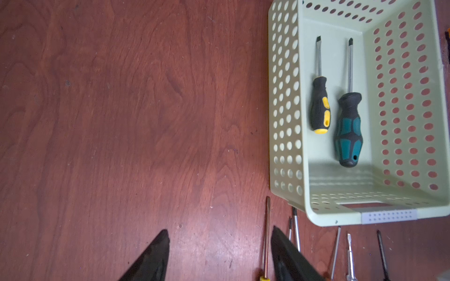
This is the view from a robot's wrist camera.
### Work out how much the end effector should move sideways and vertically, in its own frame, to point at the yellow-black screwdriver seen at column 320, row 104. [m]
0.148 m to the right, then 0.032 m up

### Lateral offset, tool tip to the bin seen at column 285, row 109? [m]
0.079 m to the right

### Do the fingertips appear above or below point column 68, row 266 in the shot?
above

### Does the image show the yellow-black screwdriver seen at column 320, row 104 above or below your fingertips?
above

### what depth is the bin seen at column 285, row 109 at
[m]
~0.190 m

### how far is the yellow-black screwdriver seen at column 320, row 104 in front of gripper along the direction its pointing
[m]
~0.168 m

